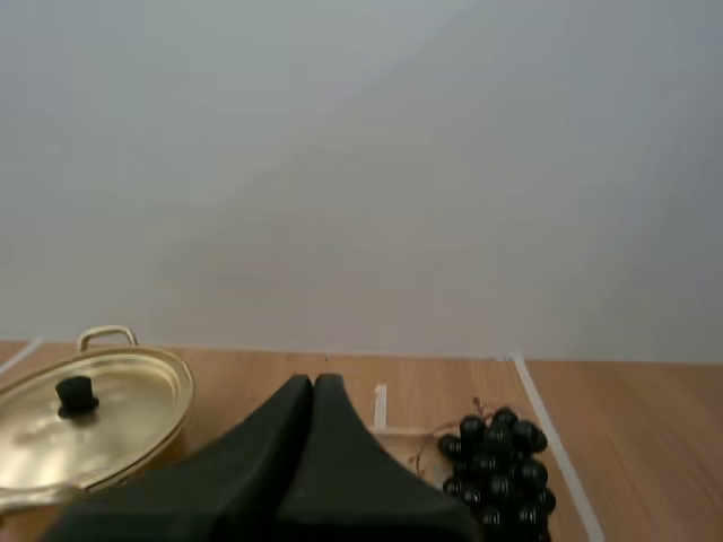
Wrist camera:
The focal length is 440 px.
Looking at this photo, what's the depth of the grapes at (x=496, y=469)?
31.3 cm
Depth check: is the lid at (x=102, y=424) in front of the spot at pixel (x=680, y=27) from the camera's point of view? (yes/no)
yes
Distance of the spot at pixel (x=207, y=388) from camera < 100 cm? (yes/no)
yes
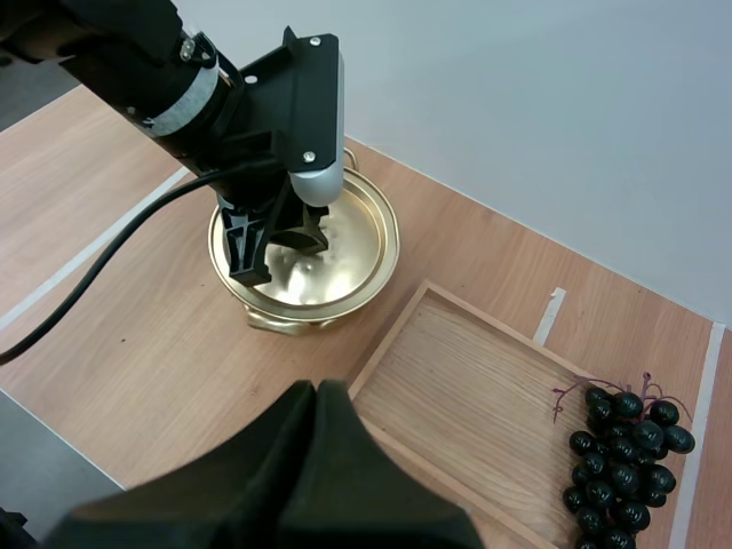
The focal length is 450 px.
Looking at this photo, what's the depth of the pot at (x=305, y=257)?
39.2 cm
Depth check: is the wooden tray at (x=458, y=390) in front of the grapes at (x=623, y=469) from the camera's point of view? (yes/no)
no
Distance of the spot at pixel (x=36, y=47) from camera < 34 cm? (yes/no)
yes
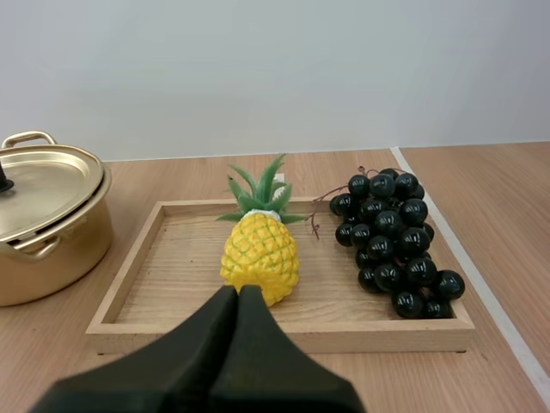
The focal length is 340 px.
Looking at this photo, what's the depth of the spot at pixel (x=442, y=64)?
41.0 cm
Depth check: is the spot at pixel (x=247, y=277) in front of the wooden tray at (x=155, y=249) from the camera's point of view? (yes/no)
yes
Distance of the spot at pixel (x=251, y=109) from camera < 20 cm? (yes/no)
no
